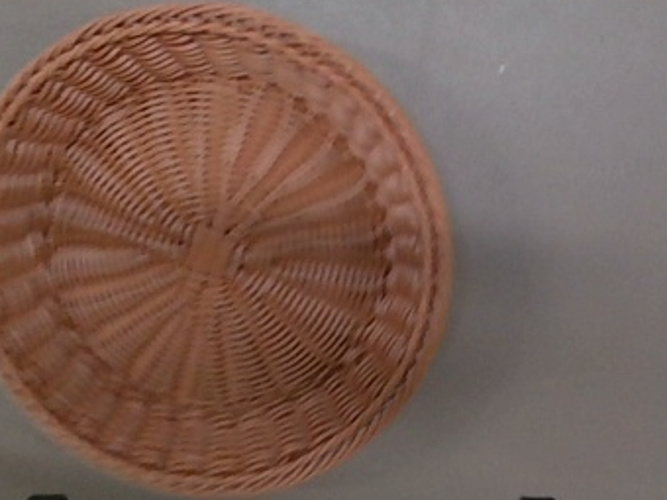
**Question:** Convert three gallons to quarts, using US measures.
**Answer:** Three US gallons equal 12 quarts.

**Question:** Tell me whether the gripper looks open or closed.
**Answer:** The gripper looks open, as the two dark tips at the bottom edge are far apart.

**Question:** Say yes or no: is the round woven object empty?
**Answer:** Yes, there is nothing inside it.

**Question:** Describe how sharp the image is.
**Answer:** The image is somewhat soft and blurry, though the weave pattern can still be made out.

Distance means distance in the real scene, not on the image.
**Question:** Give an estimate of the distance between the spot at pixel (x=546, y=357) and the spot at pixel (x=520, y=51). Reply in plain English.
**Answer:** Roughly 0.197 metres.

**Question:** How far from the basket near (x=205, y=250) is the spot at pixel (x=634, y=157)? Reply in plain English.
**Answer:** About 0.276 metres, straight-line.

